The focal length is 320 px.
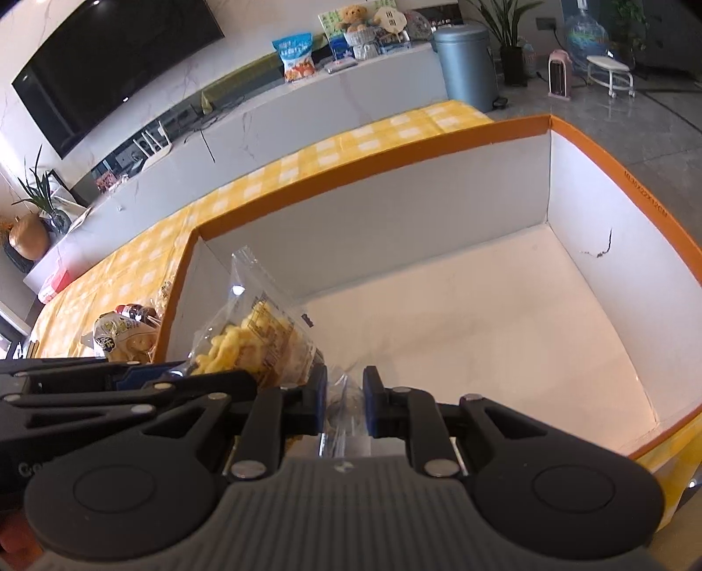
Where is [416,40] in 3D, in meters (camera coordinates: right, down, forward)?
(0.333, -1.213, 1.198)

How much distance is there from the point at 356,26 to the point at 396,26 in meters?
0.189

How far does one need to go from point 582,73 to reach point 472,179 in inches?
76.14

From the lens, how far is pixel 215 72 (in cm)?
127.8

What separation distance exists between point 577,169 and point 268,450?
24.3cm

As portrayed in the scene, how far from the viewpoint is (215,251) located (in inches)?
9.51

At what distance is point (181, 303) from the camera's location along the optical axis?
0.642ft

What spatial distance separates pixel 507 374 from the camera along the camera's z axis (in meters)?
0.205

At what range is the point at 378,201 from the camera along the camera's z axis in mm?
231

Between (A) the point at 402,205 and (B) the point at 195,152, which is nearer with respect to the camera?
(A) the point at 402,205

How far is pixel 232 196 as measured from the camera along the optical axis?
1.642 ft

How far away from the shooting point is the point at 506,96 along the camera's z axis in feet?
4.096

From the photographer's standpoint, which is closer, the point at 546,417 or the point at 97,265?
the point at 546,417

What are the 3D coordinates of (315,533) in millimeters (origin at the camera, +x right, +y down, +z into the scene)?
(-5, 36, 40)

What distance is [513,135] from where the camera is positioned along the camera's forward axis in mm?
196

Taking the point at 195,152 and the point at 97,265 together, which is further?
the point at 195,152

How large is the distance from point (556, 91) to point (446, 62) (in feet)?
1.886

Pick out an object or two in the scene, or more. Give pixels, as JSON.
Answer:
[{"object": "thin clear wrapper", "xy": [345, 406]}]
